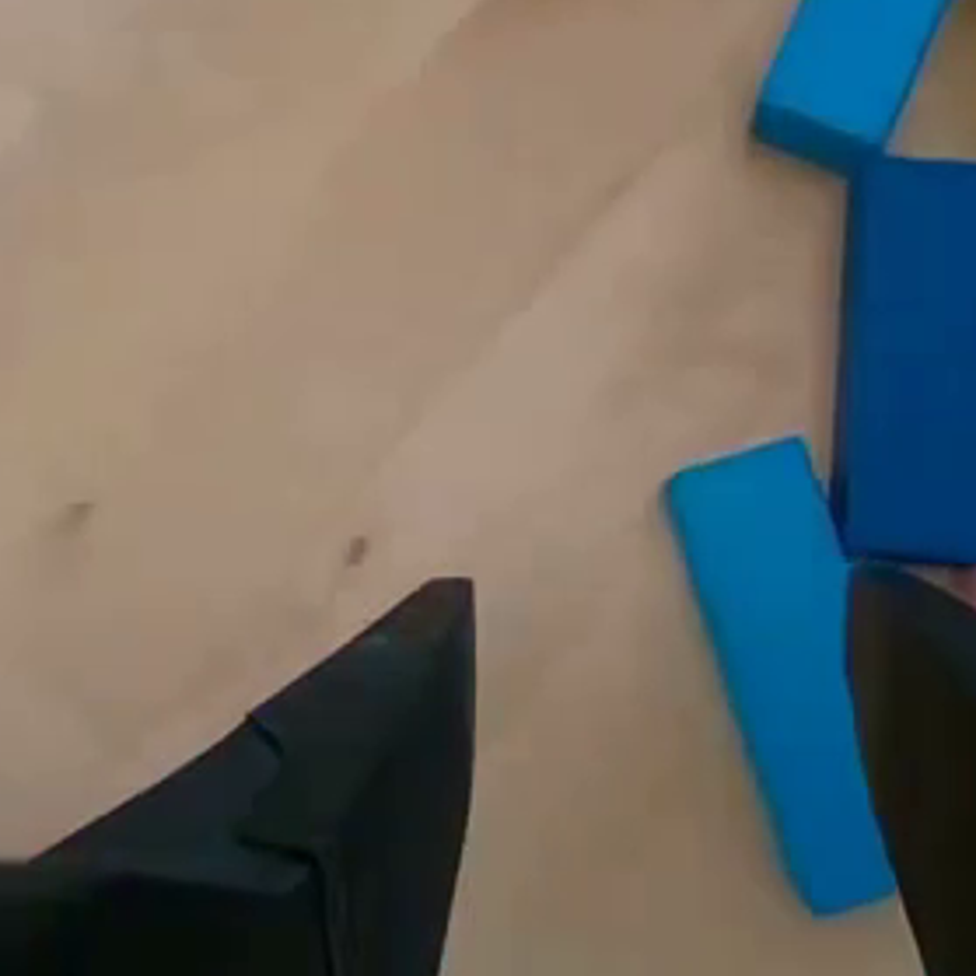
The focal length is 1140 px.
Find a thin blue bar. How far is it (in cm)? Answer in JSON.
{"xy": [778, 669], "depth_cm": 18.5}
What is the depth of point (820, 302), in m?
0.21
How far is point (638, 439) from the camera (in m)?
0.21
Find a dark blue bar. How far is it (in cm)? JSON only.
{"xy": [918, 355], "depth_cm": 19.5}
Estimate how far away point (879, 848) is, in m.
0.18
